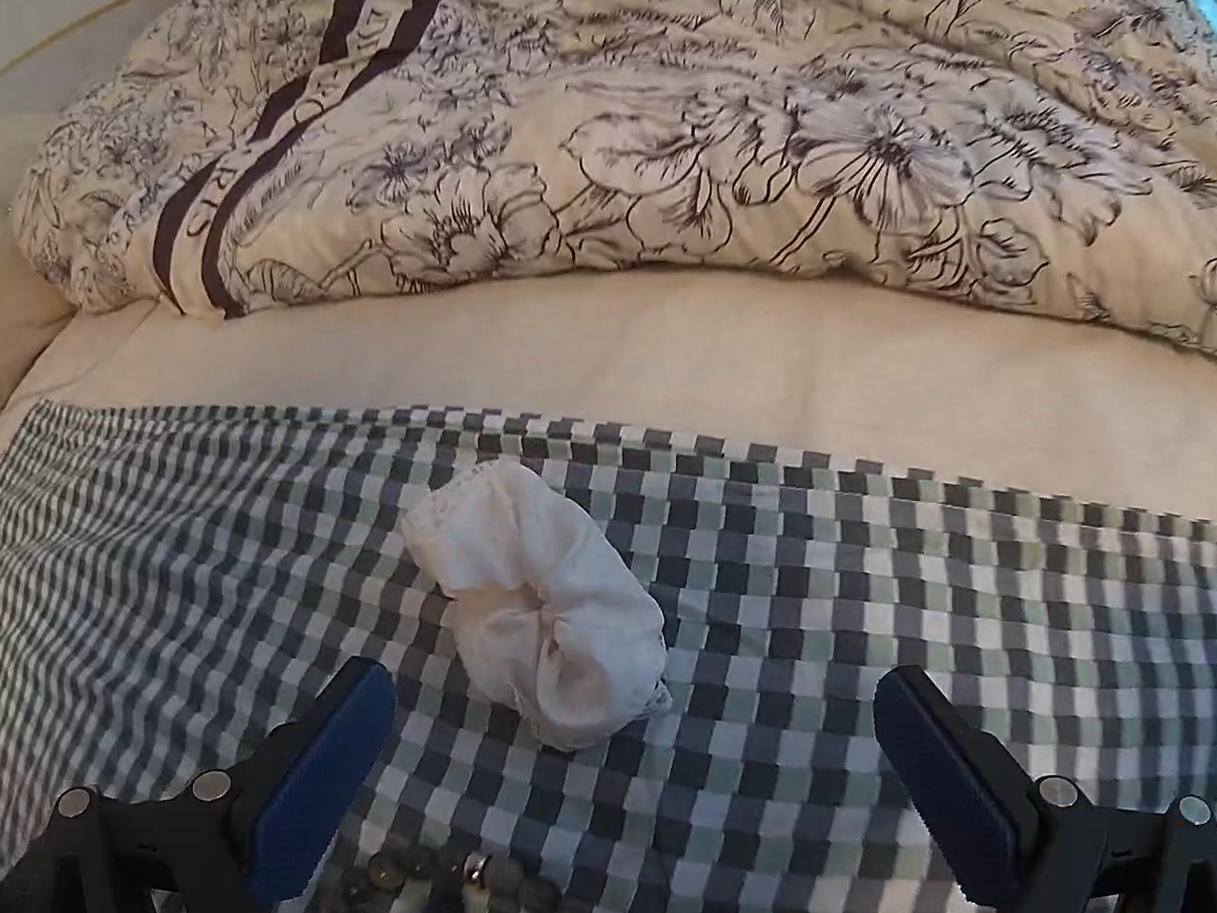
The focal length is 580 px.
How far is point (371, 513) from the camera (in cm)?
21.1
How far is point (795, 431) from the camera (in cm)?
21.4
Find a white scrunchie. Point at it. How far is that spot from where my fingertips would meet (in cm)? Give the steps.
Where the fingertips would meet: pixel (641, 658), depth ≈ 12.9 cm
White scrunchie: pixel (545, 600), depth ≈ 15.3 cm
Ahead = object depth - fingertip depth = 15.3 - 12.9 = 2.4 cm
Right of the fingertips ≈ -2.6 cm
Down from the fingertips ≈ -0.9 cm
Total distance = √(ahead² + right² + down²) = √(2.4² + (-2.6)² + (-0.9)²) = 3.7 cm
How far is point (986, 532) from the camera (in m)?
0.169
